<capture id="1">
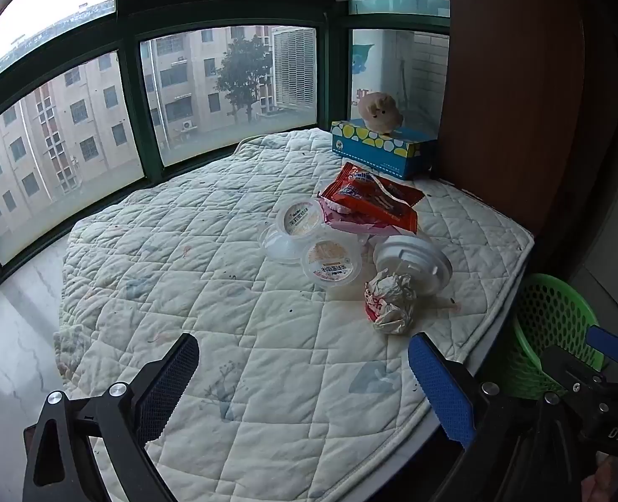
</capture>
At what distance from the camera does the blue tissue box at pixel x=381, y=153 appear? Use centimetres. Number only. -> 53.4
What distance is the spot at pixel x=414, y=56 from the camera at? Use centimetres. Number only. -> 94.3
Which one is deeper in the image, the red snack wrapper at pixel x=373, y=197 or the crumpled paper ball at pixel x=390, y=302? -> red snack wrapper
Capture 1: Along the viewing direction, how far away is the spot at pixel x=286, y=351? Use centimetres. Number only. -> 25.0
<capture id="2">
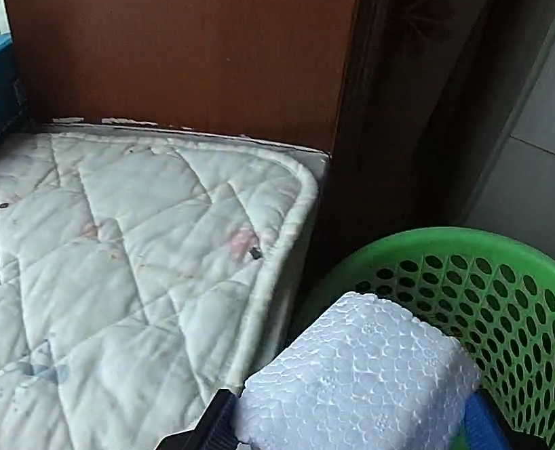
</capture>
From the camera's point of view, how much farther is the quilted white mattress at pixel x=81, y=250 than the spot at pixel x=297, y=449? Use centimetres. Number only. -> 15.5
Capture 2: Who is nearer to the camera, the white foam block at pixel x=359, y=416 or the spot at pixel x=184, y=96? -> white foam block at pixel x=359, y=416
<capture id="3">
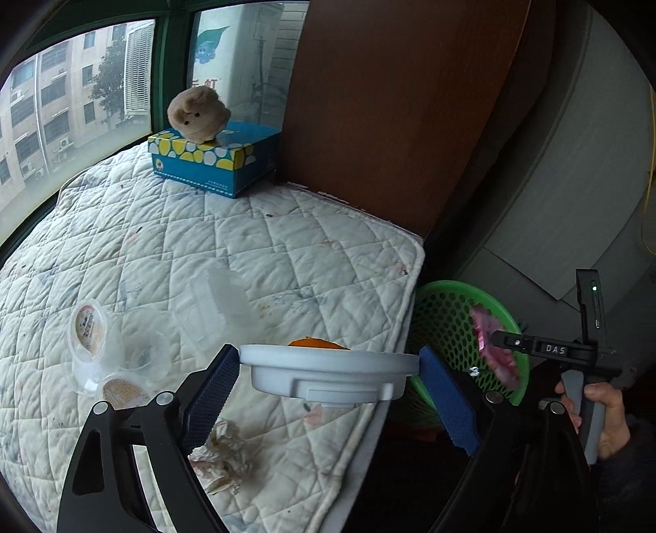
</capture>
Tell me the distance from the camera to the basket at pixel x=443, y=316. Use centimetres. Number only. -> 48.9
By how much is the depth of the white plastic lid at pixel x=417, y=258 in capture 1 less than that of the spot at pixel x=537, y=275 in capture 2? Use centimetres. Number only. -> 6.7
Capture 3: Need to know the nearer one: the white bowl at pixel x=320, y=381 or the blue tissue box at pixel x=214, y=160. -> white bowl
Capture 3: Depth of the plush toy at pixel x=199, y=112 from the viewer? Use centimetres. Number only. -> 26.3
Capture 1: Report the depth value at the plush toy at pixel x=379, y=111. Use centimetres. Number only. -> 45.6
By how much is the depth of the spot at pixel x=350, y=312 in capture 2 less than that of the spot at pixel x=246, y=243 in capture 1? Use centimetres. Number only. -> 24.7
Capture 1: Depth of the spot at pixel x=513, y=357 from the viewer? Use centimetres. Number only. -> 31.5
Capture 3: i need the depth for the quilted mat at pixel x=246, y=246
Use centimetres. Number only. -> 32.3
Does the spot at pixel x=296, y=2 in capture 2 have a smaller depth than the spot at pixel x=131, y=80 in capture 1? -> Yes.
